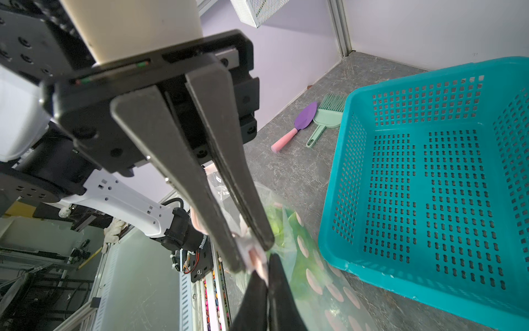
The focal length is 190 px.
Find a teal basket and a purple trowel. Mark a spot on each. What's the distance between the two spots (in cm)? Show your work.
Teal basket: at (425, 218), depth: about 31.8 cm
Purple trowel: at (305, 116), depth: about 61.2 cm
Offset in the image plane: about 27.0 cm
Depth offset = 61.2 - 31.8 = 29.4 cm
Distance = sqrt(offset in the image plane^2 + depth offset^2) = sqrt(27.0^2 + 29.4^2) = 39.9 cm
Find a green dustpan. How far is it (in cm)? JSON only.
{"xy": [328, 119], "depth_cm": 55.6}
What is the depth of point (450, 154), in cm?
35.3
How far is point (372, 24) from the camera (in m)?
0.563
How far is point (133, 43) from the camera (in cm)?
8.5
